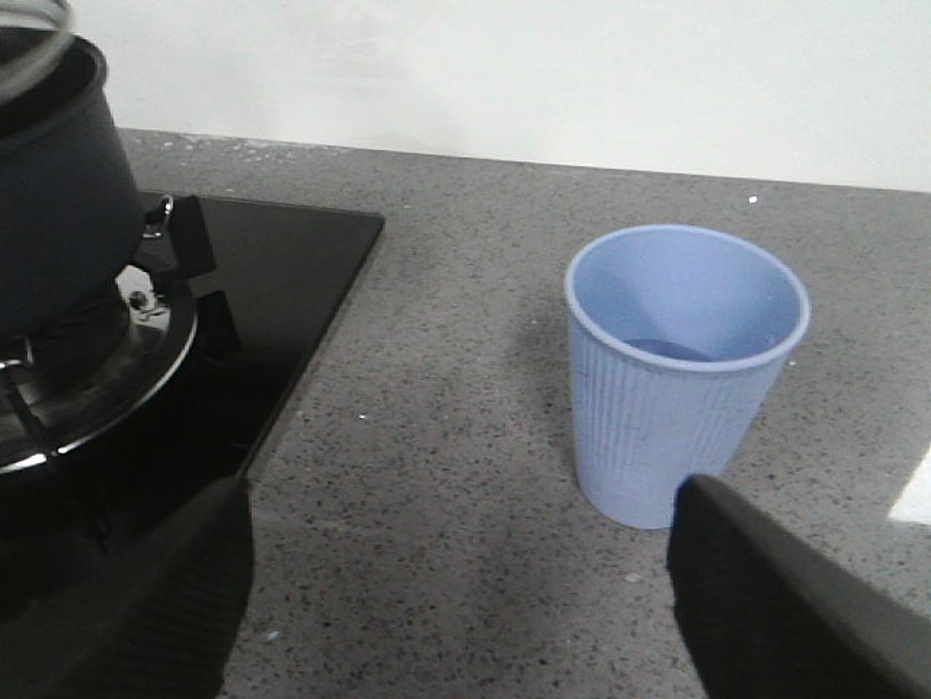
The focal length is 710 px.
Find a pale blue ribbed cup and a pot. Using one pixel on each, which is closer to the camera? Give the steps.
Pale blue ribbed cup: pixel (685, 366), depth ≈ 22.2 cm
Pot: pixel (58, 191), depth ≈ 28.0 cm
Comparison: 22.2 < 28.0
Closer to the camera: pale blue ribbed cup
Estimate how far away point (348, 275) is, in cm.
42.3
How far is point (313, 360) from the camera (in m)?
0.379
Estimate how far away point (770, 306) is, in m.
0.259
